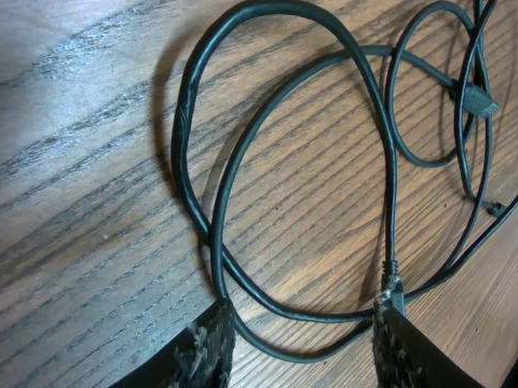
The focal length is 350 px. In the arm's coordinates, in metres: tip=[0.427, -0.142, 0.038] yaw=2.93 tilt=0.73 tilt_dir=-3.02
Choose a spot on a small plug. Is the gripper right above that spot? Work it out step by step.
Small plug: pixel (480, 102)
Spot straight below the gripper: (225, 263)
Offset right in the image ~ 0.172 m
Offset up in the image ~ 0.061 m
Image right, in the arm's axes = (cos(yaw), sin(yaw)) = (cos(2.93), sin(2.93)) = (-0.978, 0.210)
Image up, in the arm's axes = (-sin(yaw), cos(yaw)) = (-0.210, -0.978)
Move = offset right * image right + offset up * image up = 0.172 * (-0.978, 0.210) + 0.061 * (-0.210, -0.978) = (-0.181, -0.024) m
Target = tip + move = (0.427, -0.142) + (-0.181, -0.024) = (0.246, -0.166) m
Distance to move = sqrt((-0.181)**2 + (-0.024)**2) = 0.183 m
Lined up (within 0.02 m)? 0.183 >= 0.02, so no
